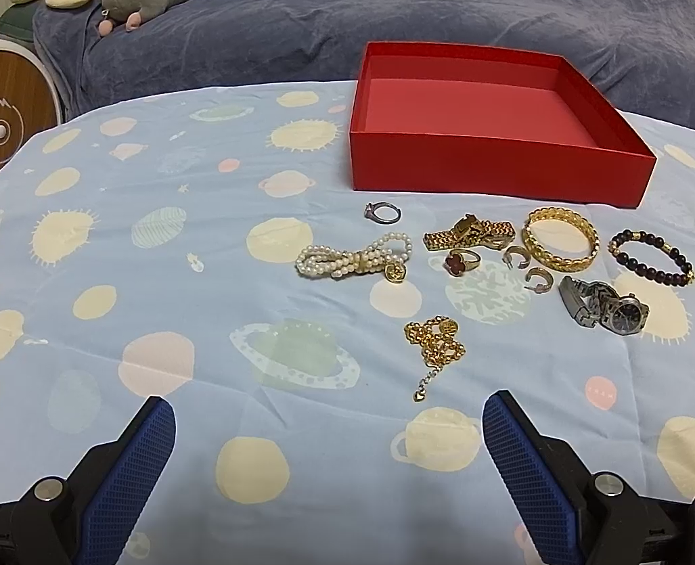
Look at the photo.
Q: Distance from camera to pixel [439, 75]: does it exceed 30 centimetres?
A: Yes.
